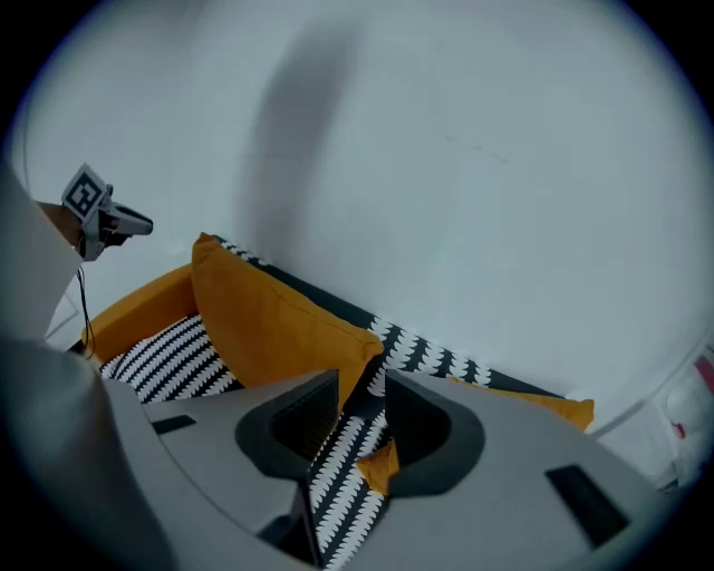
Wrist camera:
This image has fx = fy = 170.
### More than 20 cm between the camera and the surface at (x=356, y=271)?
Yes

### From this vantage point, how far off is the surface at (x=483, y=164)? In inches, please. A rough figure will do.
The depth is 7 in.

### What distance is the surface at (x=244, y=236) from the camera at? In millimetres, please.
Roughly 447 mm from the viewpoint.

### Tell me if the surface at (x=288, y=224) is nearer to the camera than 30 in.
Yes

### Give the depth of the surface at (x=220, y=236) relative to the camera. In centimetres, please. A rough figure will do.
About 50 cm from the camera.

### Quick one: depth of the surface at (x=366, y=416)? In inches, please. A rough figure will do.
Maybe 15 in.

